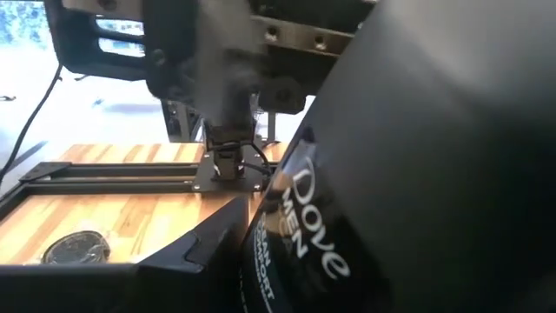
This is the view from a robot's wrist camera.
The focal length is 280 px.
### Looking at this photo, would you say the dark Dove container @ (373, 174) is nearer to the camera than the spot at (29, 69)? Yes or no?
Yes

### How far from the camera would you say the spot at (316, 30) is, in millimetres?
Relative to the camera, the spot at (316, 30) sits at a depth of 113 millimetres.

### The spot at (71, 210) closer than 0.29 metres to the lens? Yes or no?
No

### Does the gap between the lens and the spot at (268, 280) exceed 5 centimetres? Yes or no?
Yes

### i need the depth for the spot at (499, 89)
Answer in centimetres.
Measured from the camera, the spot at (499, 89) is 3.9 centimetres away.

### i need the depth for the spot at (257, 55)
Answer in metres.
In this image, the depth of the spot at (257, 55) is roughly 0.118 metres.

